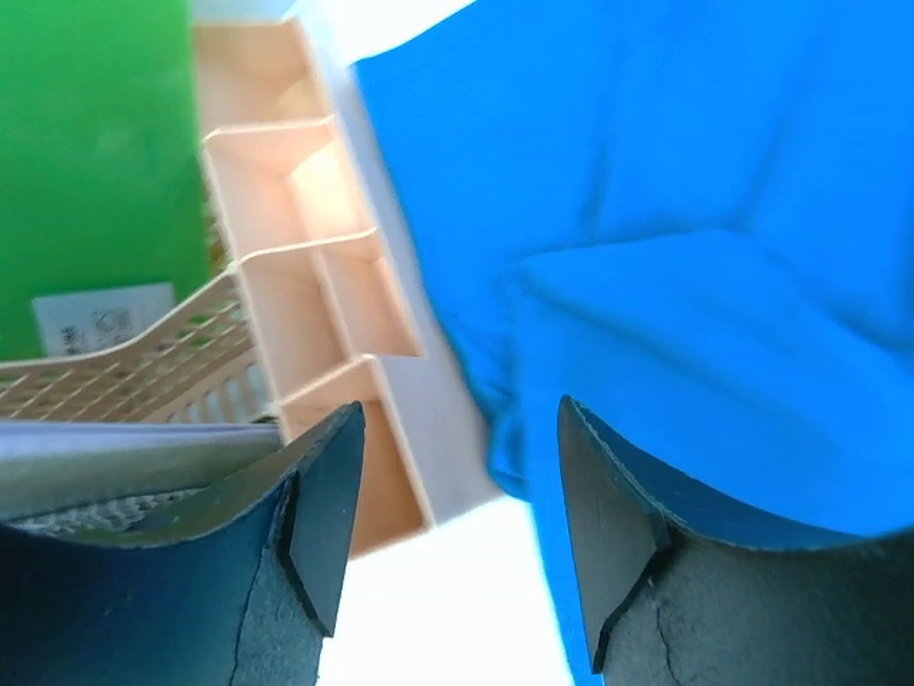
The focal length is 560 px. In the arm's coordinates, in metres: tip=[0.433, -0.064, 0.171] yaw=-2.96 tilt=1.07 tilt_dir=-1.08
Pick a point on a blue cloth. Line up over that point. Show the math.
Blue cloth: pixel (654, 192)
Going straight down, the gripper lands at: (609, 410)
Gap right in the picture ≈ 0.026 m
Gap up in the picture ≈ 0.110 m
Picture right, in the arm's axes = (cos(yaw), sin(yaw)) = (cos(-2.96), sin(-2.96)) = (-0.984, -0.181)
Picture up, in the arm's axes = (-sin(yaw), cos(yaw)) = (0.181, -0.984)
Move = gap right × picture right + gap up × picture up = 0.026 × (-0.984, -0.181) + 0.110 × (0.181, -0.984) = (-0.006, -0.113) m
Goal = tip + move = (0.433, -0.064) + (-0.006, -0.113) = (0.427, -0.177) m
Length of the move = √((-0.006)² + (-0.113)²) = 0.113 m
Lined up before the move (within 0.02 m)? 0.113 ≥ 0.02, so no
